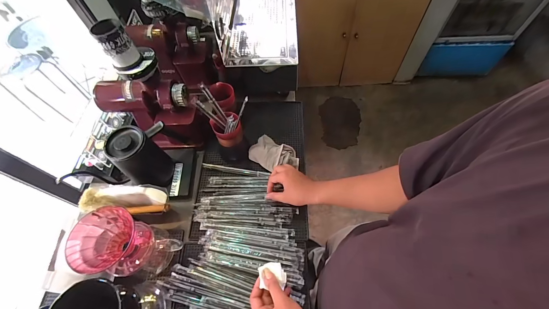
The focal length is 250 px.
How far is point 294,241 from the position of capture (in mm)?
585

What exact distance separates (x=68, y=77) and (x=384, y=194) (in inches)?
96.92

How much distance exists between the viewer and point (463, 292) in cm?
20.5

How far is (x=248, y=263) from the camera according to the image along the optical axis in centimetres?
54.8

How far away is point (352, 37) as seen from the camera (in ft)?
5.201

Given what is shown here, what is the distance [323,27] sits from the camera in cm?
150.5

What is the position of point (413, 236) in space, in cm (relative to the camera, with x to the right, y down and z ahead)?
(16.8, 9.9, 29.7)

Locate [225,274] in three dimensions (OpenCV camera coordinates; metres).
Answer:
(-0.108, 0.264, 0.542)

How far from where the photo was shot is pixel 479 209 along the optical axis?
8.78 inches

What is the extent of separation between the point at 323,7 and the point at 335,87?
1.977 feet

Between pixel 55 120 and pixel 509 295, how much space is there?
8.840 ft

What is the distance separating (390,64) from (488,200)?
187.0 cm

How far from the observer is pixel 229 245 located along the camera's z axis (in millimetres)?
568

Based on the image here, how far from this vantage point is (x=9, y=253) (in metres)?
1.486

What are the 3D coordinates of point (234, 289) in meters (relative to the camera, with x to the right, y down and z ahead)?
(-0.085, 0.290, 0.527)

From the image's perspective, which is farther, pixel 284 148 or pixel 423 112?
pixel 423 112

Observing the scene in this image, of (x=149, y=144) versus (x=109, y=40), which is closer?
(x=109, y=40)

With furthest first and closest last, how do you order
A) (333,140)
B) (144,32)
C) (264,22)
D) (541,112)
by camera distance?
(333,140)
(264,22)
(144,32)
(541,112)

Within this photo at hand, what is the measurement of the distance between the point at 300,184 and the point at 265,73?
50.0 centimetres

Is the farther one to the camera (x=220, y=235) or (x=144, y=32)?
(x=144, y=32)

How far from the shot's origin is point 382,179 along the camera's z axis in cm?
49.3

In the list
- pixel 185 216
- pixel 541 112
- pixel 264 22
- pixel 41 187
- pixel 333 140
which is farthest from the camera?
pixel 333 140

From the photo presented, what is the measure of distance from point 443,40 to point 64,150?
10.332 feet
